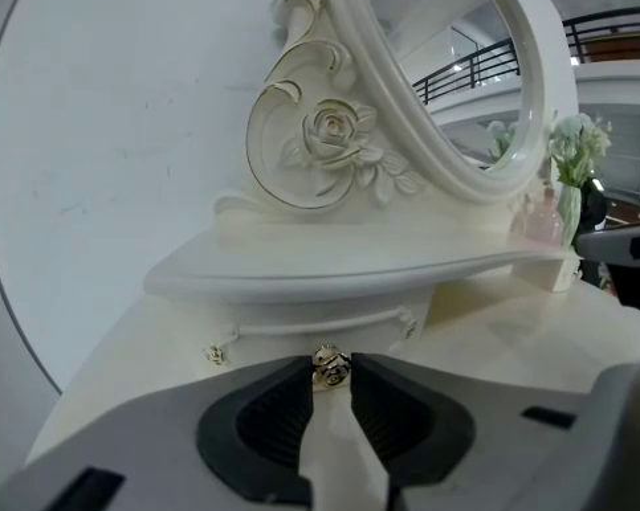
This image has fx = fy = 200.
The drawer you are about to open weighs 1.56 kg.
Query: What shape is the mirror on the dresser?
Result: Rounded, like an oval
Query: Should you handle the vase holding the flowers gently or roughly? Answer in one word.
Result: Gently
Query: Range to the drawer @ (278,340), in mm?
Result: 113 millimeters
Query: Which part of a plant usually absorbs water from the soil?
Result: The roots
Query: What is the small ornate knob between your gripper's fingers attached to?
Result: The knob is attached to the front of the cream drawer.
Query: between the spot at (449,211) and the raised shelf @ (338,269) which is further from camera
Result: the spot at (449,211)
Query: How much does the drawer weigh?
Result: 1.56 kg
